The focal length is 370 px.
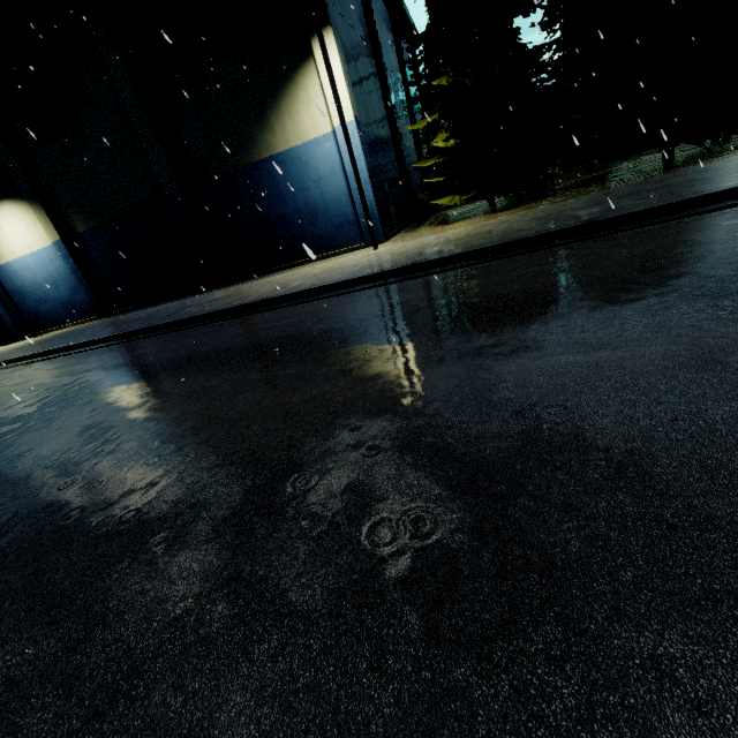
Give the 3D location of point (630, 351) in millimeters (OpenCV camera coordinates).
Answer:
(2358, -161, 3332)

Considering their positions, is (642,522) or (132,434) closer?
(642,522)

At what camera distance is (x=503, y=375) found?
11.7 ft

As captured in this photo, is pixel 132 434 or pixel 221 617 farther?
pixel 132 434

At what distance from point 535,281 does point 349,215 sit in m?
14.2

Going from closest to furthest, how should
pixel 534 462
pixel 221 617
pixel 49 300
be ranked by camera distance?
pixel 221 617 < pixel 534 462 < pixel 49 300

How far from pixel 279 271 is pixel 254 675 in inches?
781

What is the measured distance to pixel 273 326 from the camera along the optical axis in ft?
27.3

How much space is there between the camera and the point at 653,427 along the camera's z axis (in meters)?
2.43

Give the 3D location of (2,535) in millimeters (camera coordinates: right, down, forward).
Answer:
(-3436, 1564, 3463)

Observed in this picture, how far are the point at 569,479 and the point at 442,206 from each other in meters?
35.3

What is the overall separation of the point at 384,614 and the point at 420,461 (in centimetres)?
112

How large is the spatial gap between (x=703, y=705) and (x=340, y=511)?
72.8 inches

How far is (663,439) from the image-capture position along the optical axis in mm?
2307

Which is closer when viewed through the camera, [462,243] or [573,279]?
[573,279]

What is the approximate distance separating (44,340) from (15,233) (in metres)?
11.1

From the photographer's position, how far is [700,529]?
1.76 metres

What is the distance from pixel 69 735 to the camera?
1711 millimetres

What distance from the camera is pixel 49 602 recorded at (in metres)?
2.51

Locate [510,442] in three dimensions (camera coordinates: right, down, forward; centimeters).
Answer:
(103, 53, 268)

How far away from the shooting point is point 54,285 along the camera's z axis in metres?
25.6

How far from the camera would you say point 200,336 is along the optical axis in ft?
32.1

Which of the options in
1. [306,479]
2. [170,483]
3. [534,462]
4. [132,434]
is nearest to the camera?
[534,462]
